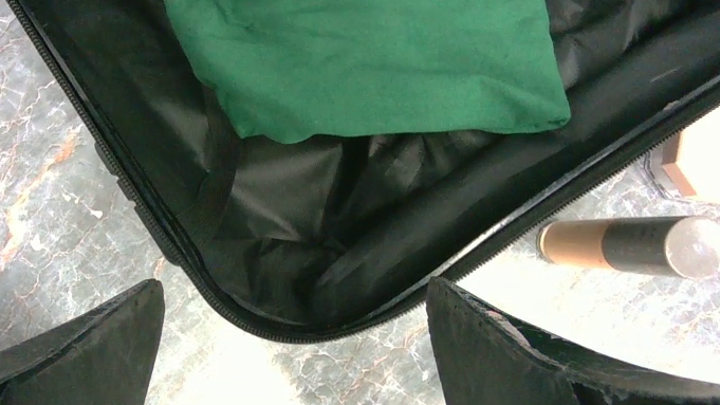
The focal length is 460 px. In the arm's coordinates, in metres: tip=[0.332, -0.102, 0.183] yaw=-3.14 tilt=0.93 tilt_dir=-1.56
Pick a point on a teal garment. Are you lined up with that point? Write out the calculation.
Teal garment: pixel (330, 54)
Spot straight below the gripper: (298, 271)
Error right in the picture ≈ 0.019 m
Error up in the picture ≈ 0.121 m
Picture right, in the arm's axes = (cos(yaw), sin(yaw)) = (cos(-3.14), sin(-3.14)) = (-1.000, -0.002)
Picture up, in the arm's axes = (-sin(yaw), cos(yaw)) = (0.002, -1.000)
Move = error right × picture right + error up × picture up = 0.019 × (-1.000, -0.002) + 0.121 × (0.002, -1.000) = (-0.019, -0.121) m
Target = tip + move = (0.332, -0.102) + (-0.019, -0.121) = (0.313, -0.223) m
Distance to move = √((-0.019)² + (-0.121)²) = 0.122 m
Lined up (within 0.02 m)? 0.122 ≥ 0.02, so no
